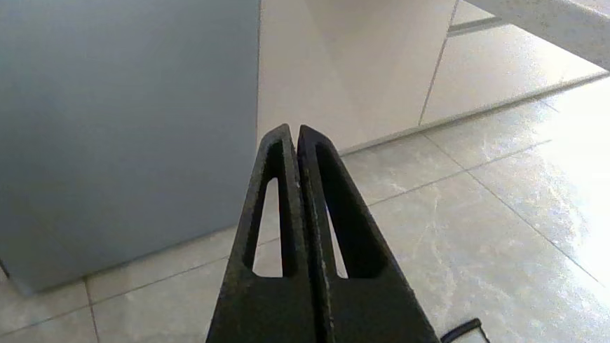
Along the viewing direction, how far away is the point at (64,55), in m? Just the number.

0.690

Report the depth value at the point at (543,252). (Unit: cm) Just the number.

131.6

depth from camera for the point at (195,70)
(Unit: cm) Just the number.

84.3

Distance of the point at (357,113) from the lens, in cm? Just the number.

131.3

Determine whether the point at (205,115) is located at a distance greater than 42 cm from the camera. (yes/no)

yes

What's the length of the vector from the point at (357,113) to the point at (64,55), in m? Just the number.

0.821

